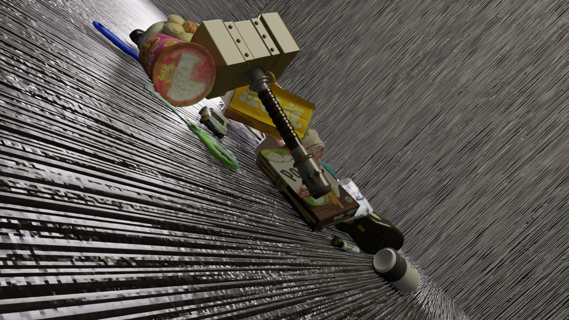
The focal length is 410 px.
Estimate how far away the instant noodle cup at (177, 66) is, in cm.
62.7
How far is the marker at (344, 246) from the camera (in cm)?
79.1
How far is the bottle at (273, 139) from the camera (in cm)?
112.8
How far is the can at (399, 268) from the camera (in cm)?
90.7
